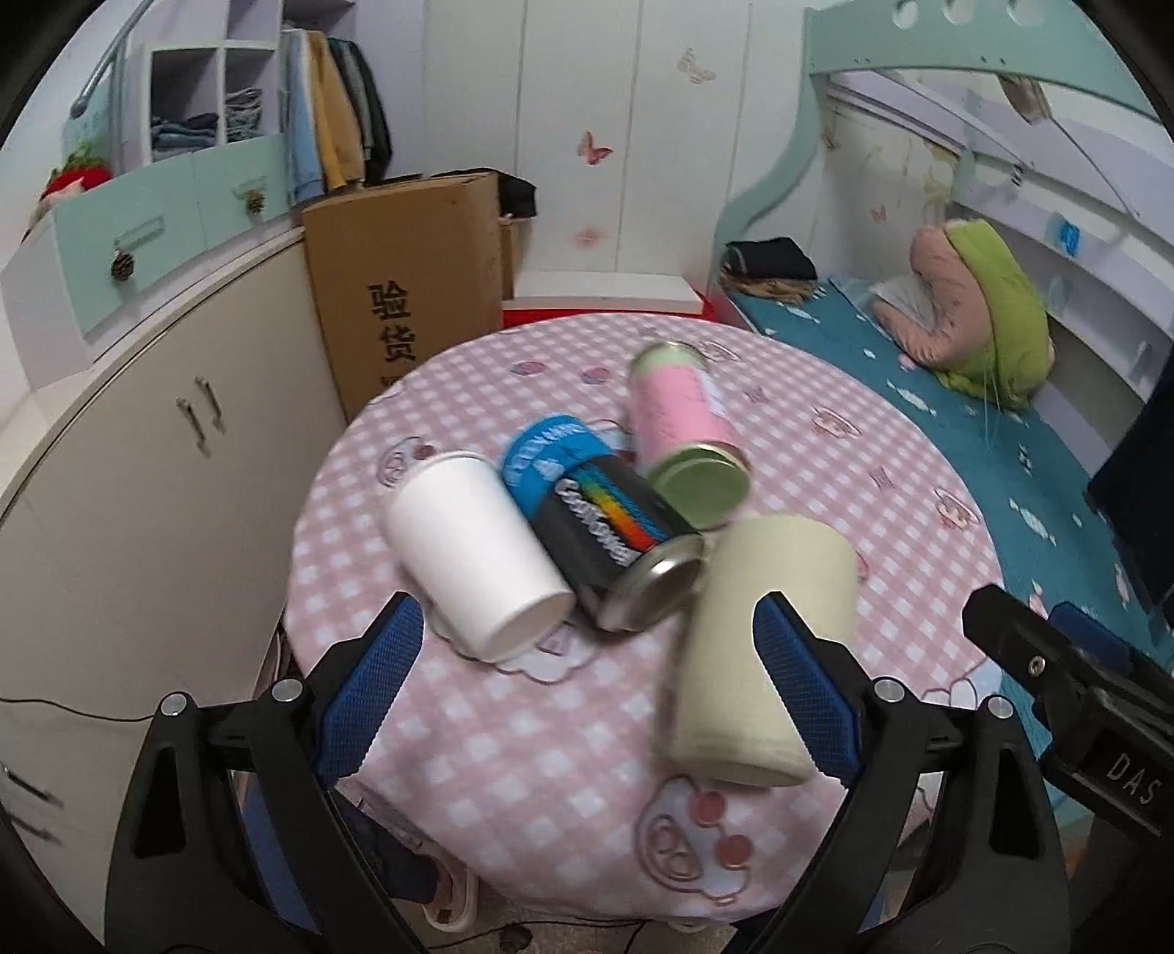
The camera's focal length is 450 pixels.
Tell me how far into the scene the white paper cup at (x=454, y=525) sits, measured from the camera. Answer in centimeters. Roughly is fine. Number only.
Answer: 20
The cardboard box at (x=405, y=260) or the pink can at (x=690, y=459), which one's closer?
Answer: pink can
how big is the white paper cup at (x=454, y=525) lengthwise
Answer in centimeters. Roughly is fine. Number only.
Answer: 10
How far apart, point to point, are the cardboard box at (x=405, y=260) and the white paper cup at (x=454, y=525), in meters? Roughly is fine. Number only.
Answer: 0.93
